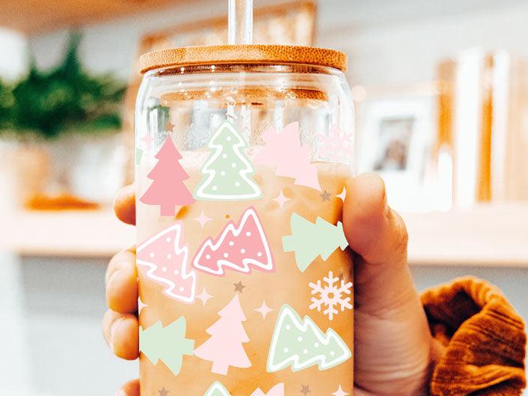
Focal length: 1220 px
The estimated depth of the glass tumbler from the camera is 15.6 inches.
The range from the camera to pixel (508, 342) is 18.3 inches.
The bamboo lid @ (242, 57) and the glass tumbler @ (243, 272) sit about 2.7 inches from each other.
